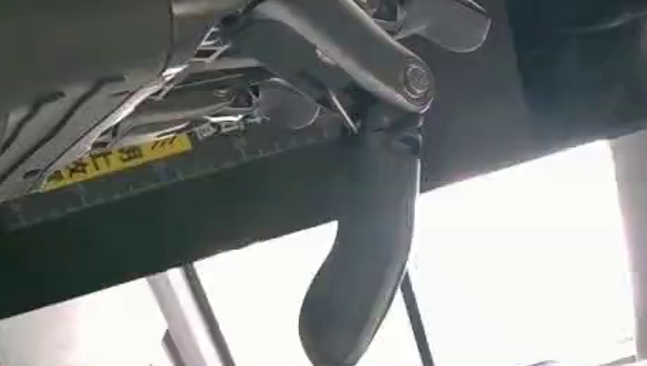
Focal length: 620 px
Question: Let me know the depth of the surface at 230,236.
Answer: 32.9 centimeters

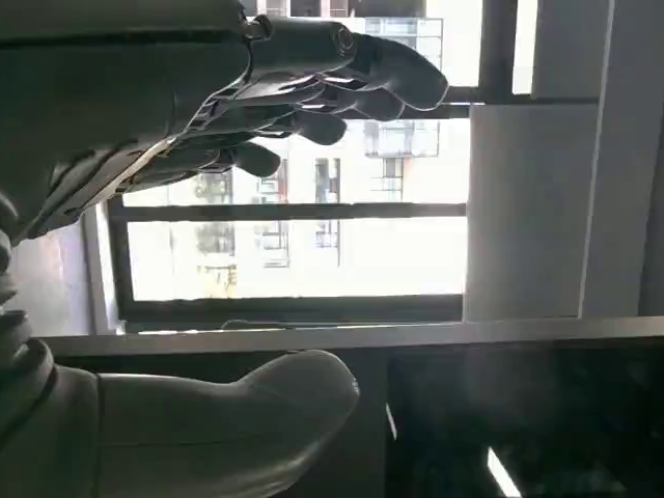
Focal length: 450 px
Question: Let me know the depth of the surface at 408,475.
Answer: 32.4 centimeters

